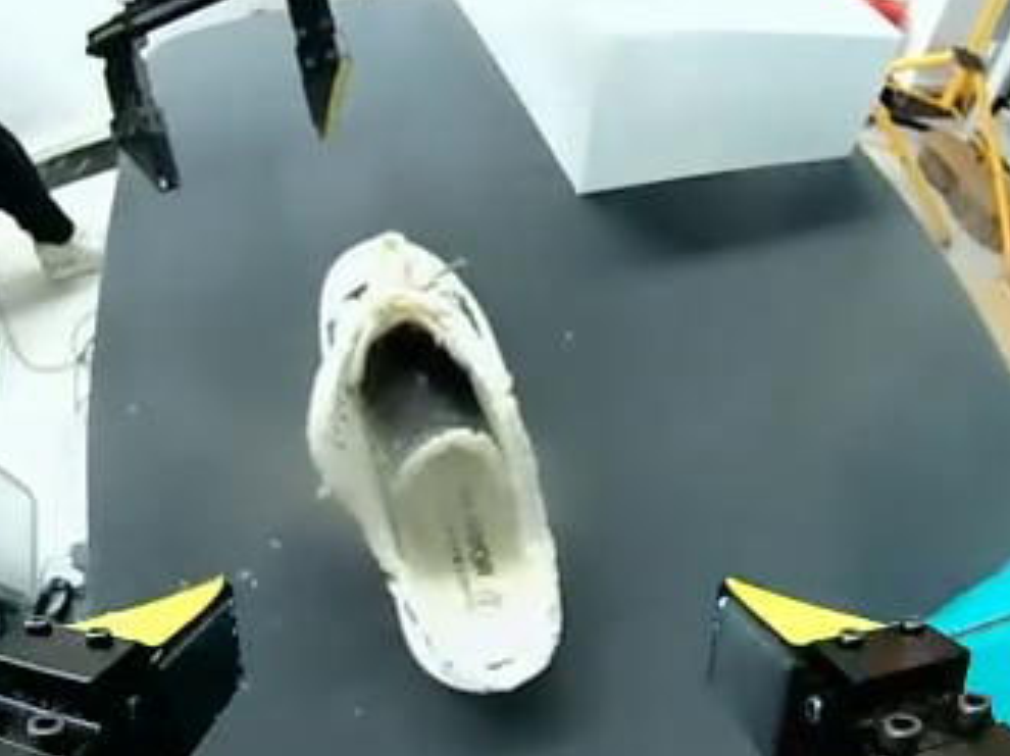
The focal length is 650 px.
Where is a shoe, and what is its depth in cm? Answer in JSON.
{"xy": [433, 451], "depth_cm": 27.3}
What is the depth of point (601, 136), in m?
0.431
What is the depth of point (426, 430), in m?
0.284
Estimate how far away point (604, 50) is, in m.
0.365
